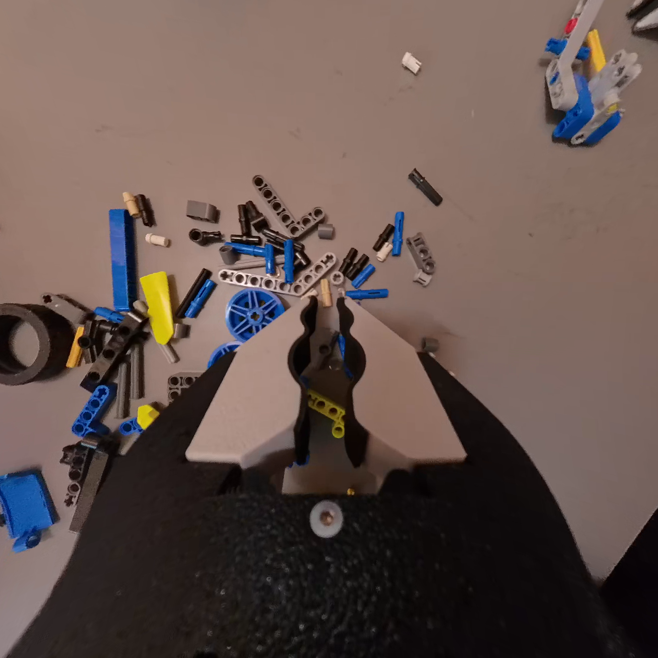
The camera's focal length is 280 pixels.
Along the viewing direction, how far away is the point at (97, 99)?
A: 15 centimetres
B: 3 centimetres
C: 7 centimetres
A
Using depth, how far is the point at (183, 288) from the point at (608, 497)?
A: 15 centimetres
B: 29 centimetres
C: 8 centimetres
B
Is it more than 6 centimetres from the camera to the point at (174, 157)?
A: No
B: Yes
B
Give the depth of the point at (183, 288) relative to the camera.
A: 24 centimetres
B: 37 centimetres
C: 56 centimetres
D: 16 centimetres
D
Tell me the distance from the camera to the point at (608, 497).
A: 10 centimetres
B: 29 centimetres
C: 17 centimetres
D: 6 centimetres
C
What is the depth value of the point at (632, 545)?
A: 17 centimetres
B: 28 centimetres
A
The point at (246, 227) — depth?
A: 15 centimetres
B: 28 centimetres
A
how far away is the point at (421, 636) from the camera in this shot
A: 6 centimetres
B: 2 centimetres
C: 4 centimetres
C
